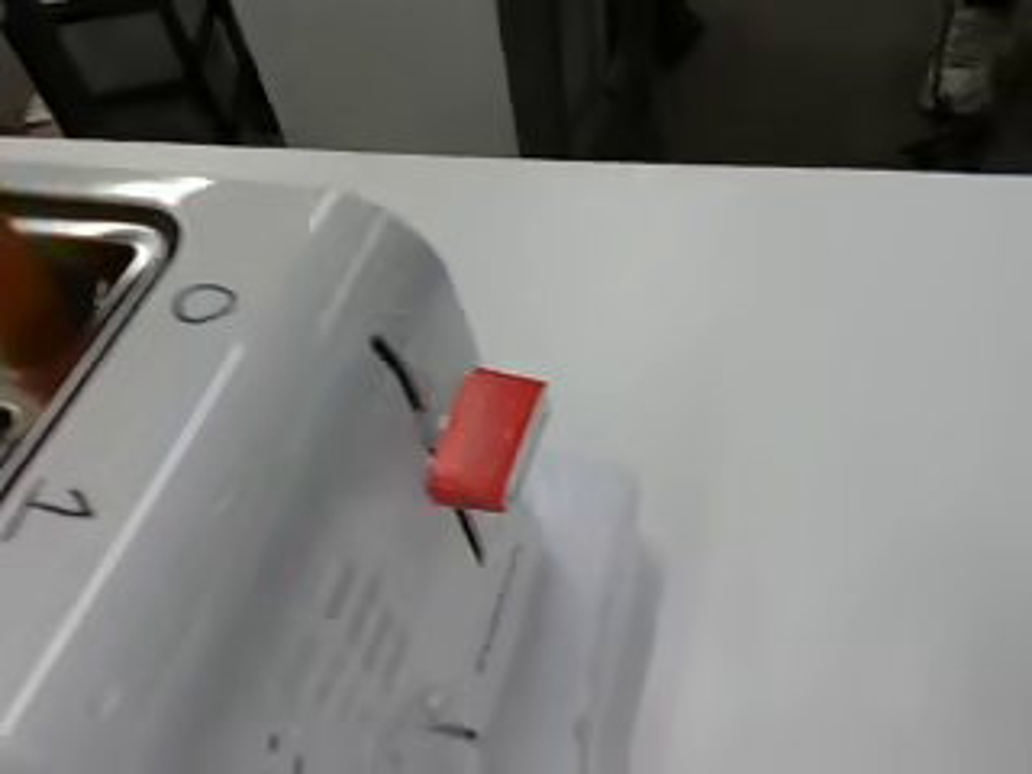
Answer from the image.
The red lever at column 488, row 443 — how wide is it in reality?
2.1cm

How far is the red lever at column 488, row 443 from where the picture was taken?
23.2cm

